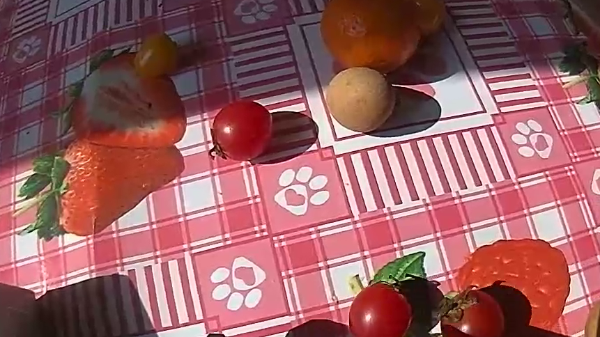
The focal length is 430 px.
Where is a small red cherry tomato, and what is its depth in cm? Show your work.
Location: (242, 127)
Opposite edges: (211, 130), (271, 130)
Size in pixels = 271 - 211 = 60 px
Physical size ~ 2.1 cm
Distance from the camera = focal length * physical size / size in pixels = 430 * 2.1 / 60 = 15.1 cm
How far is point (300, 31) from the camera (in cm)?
17.4
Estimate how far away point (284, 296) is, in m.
0.145
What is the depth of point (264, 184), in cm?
15.6
